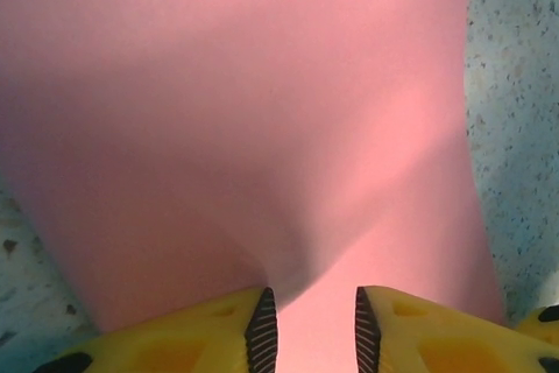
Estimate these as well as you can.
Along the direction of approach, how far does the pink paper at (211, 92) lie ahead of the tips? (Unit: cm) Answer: approximately 0.6 cm
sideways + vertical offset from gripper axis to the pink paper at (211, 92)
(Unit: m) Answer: 0.018 m to the left, 0.045 m up
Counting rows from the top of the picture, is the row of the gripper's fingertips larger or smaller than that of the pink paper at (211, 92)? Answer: larger
